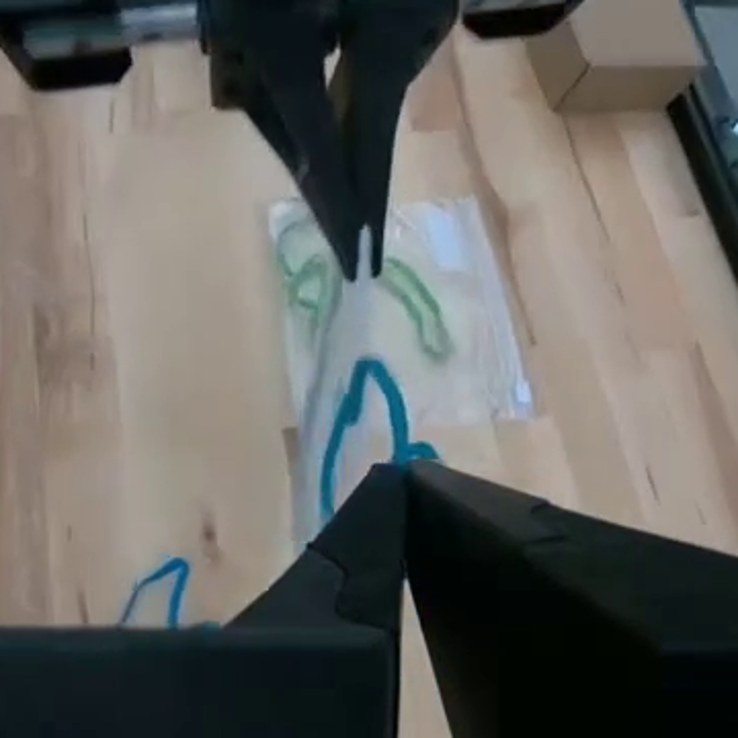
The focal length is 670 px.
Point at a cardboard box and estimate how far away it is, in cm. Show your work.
Location: (618, 60)
Opposite edges: (529, 56), (702, 56)
Apparent size = 702 − 529 = 173 px
Physical size ≈ 12.7 cm
Distance = focal length × physical size / apparent size = 670 × 12.7 / 173 = 49.2 cm
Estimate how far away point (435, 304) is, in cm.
44.0
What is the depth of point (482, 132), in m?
0.499
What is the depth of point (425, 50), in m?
0.197
